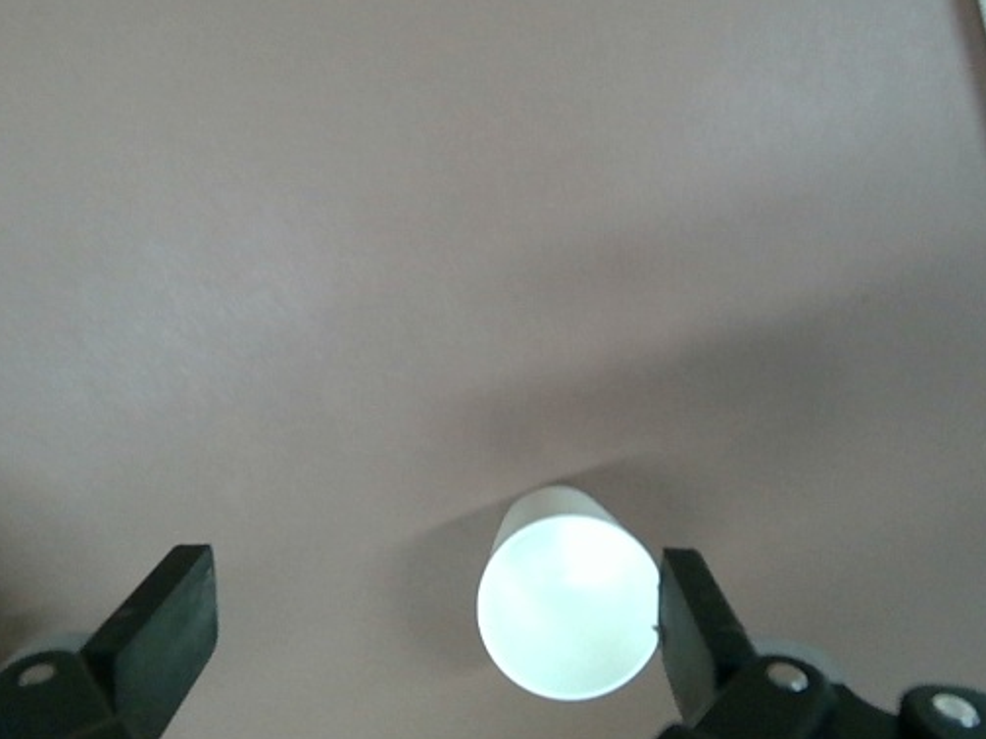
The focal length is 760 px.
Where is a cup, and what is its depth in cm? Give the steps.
Location: (569, 620)
Opposite edges: (537, 695), (606, 512)
Span in the image = sqrt((606 - 537)^2 + (695 - 512)^2) = 196 px
Real span: about 7.7 cm
Depth = focal length * real span / span in the image = 760 * 7.7 / 196 = 29.9 cm
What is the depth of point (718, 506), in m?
0.395
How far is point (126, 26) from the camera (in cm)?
38.0
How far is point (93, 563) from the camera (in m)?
0.386
